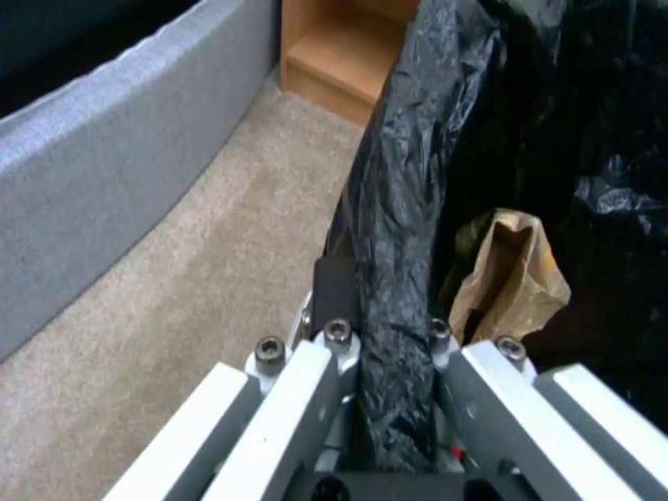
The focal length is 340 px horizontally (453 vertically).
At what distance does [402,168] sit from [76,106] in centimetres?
41.9

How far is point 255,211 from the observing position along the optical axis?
582 millimetres

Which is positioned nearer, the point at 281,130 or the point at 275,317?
the point at 275,317

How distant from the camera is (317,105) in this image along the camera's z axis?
75.7 cm

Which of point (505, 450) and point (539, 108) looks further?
point (539, 108)

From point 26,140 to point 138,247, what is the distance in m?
0.188

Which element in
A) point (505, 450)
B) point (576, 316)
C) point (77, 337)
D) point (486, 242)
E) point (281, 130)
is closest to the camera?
point (505, 450)

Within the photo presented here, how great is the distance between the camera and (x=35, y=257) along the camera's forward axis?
0.384 meters

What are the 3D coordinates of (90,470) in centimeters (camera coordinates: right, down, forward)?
(-26.6, 18.2, 36.5)

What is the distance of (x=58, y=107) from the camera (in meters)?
0.365

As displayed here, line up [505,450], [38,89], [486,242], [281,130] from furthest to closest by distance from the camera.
[281,130] > [38,89] > [486,242] > [505,450]

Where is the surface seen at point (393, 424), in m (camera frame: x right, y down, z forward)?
(0.015, 0.033, 0.085)

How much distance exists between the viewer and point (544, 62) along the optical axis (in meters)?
0.154

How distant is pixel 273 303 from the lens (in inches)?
19.75

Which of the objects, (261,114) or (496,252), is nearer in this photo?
(496,252)

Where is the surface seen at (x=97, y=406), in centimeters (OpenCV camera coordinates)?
(-27.9, 14.0, 39.6)

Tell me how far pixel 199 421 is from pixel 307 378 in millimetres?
24

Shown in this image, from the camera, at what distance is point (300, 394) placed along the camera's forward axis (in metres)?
0.075

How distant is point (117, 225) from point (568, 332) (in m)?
0.518

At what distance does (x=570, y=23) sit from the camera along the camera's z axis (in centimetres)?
15.1

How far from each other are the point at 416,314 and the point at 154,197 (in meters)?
0.511

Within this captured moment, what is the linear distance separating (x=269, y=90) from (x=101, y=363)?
0.524 meters

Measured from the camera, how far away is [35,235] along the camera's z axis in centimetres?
37.4
